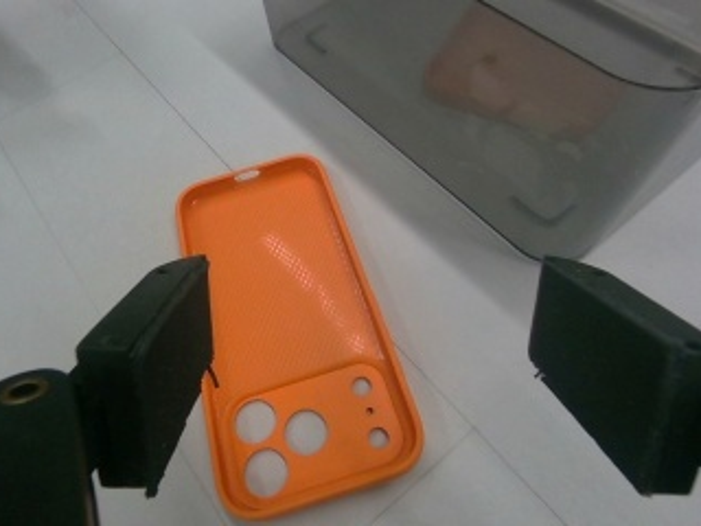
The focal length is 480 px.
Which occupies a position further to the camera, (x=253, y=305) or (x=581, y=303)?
(x=253, y=305)

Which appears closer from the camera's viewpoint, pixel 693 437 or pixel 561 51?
pixel 693 437

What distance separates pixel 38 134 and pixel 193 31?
0.384 feet

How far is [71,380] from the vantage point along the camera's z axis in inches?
2.57

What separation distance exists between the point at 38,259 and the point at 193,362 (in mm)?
189

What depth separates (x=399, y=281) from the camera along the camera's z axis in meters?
0.212

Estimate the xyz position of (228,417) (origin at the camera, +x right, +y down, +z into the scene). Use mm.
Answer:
(-48, 61, 184)

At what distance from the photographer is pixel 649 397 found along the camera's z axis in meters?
0.073

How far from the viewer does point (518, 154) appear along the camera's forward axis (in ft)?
0.571

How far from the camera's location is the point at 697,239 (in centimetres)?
21.2

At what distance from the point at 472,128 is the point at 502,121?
0.018 metres

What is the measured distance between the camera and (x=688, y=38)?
270 mm

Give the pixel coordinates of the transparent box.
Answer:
(542, 99)

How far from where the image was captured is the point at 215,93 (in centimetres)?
27.7

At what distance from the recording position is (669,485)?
0.242 ft

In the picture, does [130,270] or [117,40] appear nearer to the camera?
[130,270]

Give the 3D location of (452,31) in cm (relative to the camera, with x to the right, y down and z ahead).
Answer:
(3.4, -7.8, 16.1)

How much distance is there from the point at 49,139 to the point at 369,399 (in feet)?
0.778

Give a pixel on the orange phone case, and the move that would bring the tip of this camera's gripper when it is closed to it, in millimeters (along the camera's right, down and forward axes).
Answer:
[296, 318], offset (-26, 16, 90)
